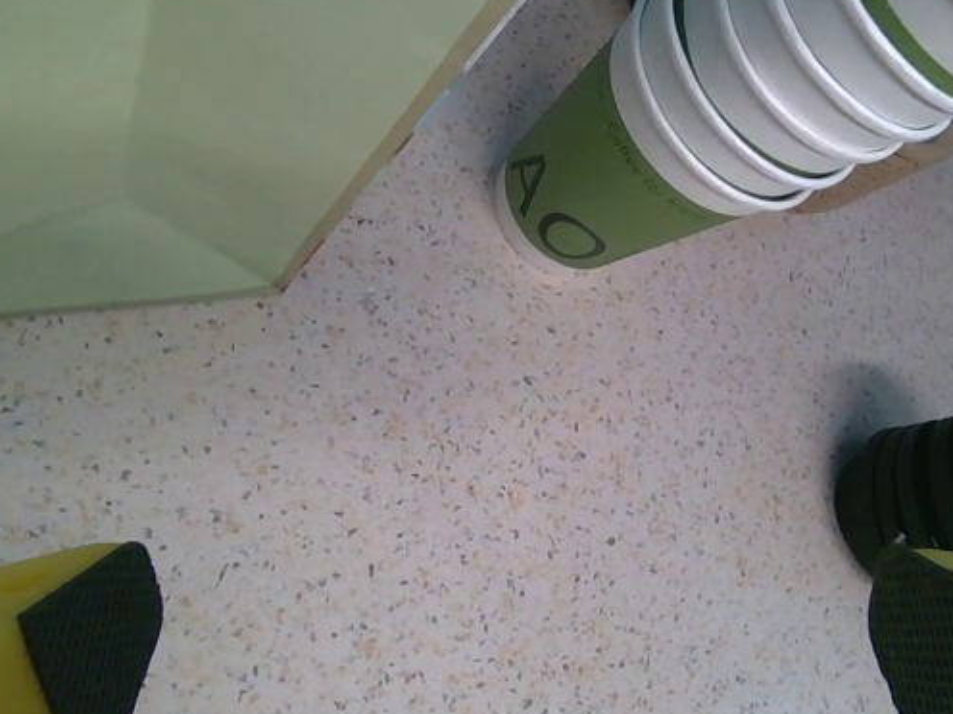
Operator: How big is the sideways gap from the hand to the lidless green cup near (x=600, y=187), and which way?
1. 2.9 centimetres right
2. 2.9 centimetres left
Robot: 1
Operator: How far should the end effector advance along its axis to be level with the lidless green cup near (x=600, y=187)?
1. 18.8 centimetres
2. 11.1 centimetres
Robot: 1
